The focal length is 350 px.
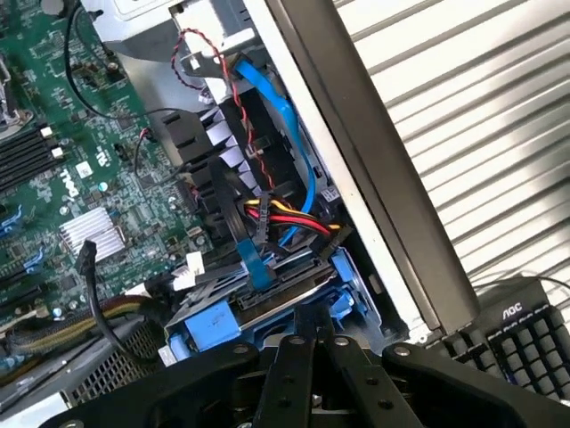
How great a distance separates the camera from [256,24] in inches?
7.41

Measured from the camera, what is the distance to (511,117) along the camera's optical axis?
386mm

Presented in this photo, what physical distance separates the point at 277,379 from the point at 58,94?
0.358 meters

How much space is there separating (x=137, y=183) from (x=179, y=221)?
0.054m

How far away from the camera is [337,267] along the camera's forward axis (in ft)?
0.667

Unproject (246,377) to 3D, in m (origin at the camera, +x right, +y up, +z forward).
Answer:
(-0.011, -0.045, 0.097)

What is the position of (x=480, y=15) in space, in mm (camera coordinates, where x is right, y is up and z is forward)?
(215, 222, 380)

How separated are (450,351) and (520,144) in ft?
0.793

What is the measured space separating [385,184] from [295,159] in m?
0.081

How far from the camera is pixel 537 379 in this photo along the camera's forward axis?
35.4 cm

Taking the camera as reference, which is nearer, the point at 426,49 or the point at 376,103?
the point at 376,103

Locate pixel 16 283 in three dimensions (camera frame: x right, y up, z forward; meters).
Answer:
(-0.250, -0.061, 0.323)

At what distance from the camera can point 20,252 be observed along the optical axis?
1.062 feet

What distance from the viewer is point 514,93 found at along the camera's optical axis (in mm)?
386

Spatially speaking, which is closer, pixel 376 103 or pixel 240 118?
pixel 376 103

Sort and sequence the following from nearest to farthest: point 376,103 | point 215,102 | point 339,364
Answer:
1. point 339,364
2. point 376,103
3. point 215,102

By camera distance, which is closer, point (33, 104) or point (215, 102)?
point (215, 102)

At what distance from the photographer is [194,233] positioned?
1.095 feet

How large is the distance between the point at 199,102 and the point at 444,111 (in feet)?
0.861

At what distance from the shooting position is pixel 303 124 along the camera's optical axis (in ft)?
0.631

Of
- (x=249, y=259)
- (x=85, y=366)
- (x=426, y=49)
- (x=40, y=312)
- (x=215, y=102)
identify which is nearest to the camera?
(x=249, y=259)

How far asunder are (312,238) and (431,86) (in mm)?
250

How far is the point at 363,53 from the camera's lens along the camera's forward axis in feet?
1.220
